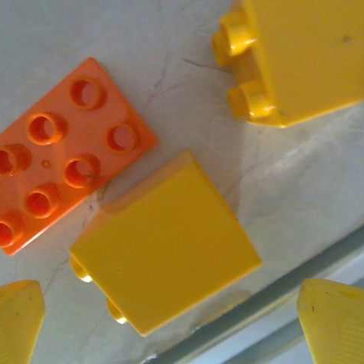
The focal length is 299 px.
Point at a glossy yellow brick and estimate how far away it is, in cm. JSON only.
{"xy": [164, 243], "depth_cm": 7.3}
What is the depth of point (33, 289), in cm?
8.8
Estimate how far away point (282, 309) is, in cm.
11.1
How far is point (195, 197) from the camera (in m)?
0.071
